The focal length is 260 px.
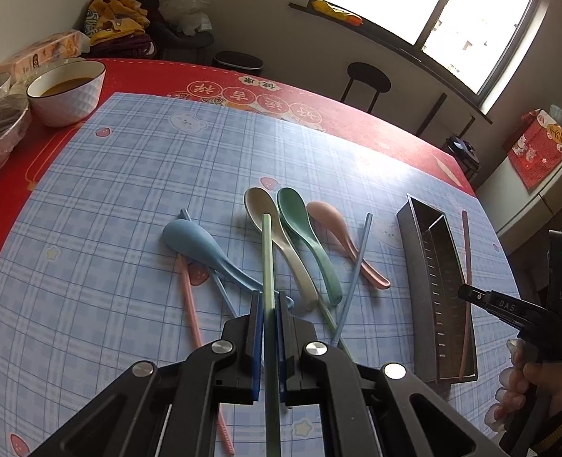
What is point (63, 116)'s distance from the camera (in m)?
0.257

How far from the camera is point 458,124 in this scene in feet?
4.425

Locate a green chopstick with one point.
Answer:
[268, 255]

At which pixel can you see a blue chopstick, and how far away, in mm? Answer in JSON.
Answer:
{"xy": [354, 276], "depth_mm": 281}

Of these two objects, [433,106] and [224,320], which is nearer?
[224,320]

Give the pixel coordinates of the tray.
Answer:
(436,288)

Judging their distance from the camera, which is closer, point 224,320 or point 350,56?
point 224,320

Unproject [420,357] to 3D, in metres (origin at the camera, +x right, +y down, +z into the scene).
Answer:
(0.167, 0.150, 0.241)

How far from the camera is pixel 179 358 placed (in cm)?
18.2

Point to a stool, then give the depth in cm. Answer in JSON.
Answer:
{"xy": [365, 80], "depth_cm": 111.9}

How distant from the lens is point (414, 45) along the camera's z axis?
1.090m

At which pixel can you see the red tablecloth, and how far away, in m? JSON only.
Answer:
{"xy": [317, 102], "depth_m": 0.568}

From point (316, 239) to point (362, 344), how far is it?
12.7 centimetres

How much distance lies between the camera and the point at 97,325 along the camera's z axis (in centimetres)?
16.9

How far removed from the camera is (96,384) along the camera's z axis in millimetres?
140

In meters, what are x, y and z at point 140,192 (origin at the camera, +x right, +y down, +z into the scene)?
(-0.163, -0.043, 0.264)

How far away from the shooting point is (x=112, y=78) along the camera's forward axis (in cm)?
39.4

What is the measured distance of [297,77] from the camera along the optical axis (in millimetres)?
1179

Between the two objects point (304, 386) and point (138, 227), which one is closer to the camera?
point (304, 386)

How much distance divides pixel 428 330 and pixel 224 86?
0.561m

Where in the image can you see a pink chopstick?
[467,255]

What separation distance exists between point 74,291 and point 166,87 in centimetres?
41.8

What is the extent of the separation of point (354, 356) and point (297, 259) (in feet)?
0.392
